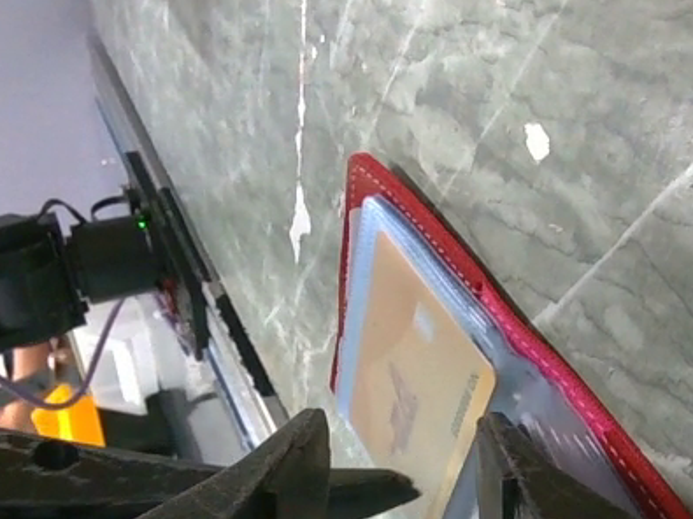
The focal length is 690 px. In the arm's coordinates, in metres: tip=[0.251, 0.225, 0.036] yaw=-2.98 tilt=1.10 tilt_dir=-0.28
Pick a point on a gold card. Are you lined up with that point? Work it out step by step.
Gold card: at (421, 374)
Where the gripper would land if lowered straight down: (480, 396)
Gap right in the image: about -0.025 m
Gap up in the image: about -0.007 m, after correcting for the viewing angle (in raw pixels, the point is above the landing spot)
Image right, in the arm's axes = (cos(yaw), sin(yaw)) = (cos(-2.98), sin(-2.98)) = (-0.987, -0.161)
Image up, in the arm's axes = (-sin(yaw), cos(yaw)) = (0.161, -0.987)
Move = gap right * image right + gap up * image up = -0.025 * (-0.987, -0.161) + (-0.007) * (0.161, -0.987) = (0.024, 0.011) m
Target = tip + move = (0.251, 0.225) + (0.024, 0.011) = (0.275, 0.236) m
Distance to move = sqrt(0.024^2 + 0.011^2) = 0.026 m
Lined up (within 0.02 m)? 0.026 >= 0.02, so no
